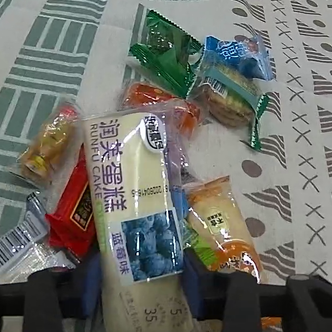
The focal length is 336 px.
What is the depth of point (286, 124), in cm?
26.9
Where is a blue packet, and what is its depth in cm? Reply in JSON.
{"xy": [237, 52], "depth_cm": 25.3}
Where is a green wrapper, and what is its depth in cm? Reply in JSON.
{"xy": [167, 52], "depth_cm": 23.2}
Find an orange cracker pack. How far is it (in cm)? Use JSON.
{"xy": [221, 226], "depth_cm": 18.3}
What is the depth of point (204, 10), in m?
0.302
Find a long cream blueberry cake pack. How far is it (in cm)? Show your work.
Location: (131, 198)
Edges: (96, 232), (178, 221)
Span in pixels = sqrt((178 - 96)^2 + (232 - 221)^2) = 83 px
True span ≈ 3.5 cm
Depth = focal length * true span / span in pixels = 336 * 3.5 / 83 = 14.2 cm
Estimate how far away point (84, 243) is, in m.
0.156
